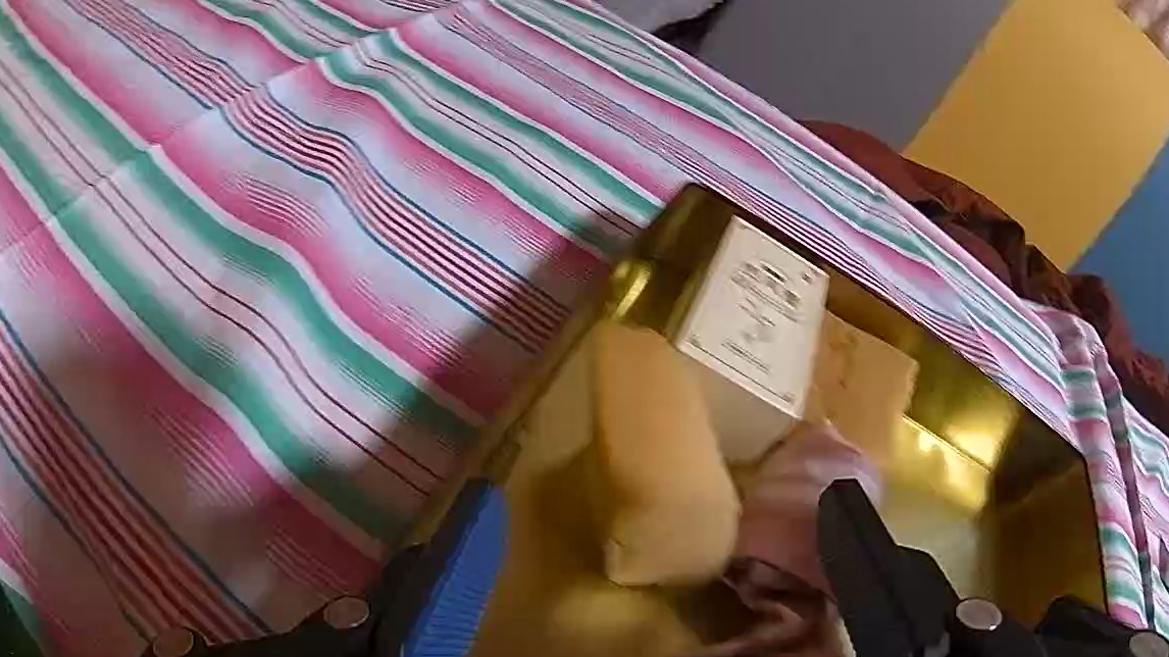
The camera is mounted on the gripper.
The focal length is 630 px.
<question>The rust-red cloth near column 971, row 218 stays put while the yellow sponge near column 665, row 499 is moved to it. Is that move closer to the camera or farther from the camera?</question>
<answer>Farther</answer>
<question>Considering only the image's vertical axis, to reach the rust-red cloth near column 971, row 218, which way does the yellow sponge need to move?</question>
<answer>Up</answer>
<question>From the camera's view, to reach the rust-red cloth near column 971, row 218, which way must the yellow sponge travel horizontally?</question>
<answer>Right</answer>
